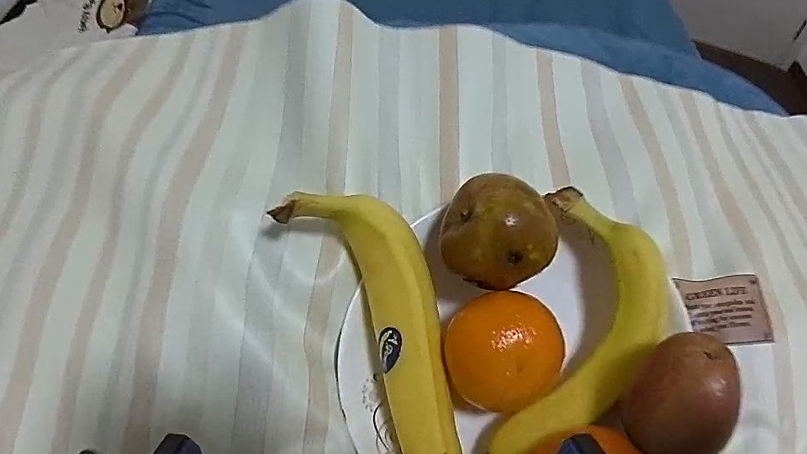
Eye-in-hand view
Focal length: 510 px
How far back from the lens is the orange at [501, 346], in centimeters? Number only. 22.7
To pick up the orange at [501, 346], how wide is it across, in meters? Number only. 0.059
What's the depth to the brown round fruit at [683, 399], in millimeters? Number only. 190
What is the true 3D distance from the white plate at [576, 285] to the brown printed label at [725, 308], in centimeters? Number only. 10.2
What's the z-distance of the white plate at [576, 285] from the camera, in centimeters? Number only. 28.2
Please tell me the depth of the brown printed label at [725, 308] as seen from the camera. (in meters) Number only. 0.261
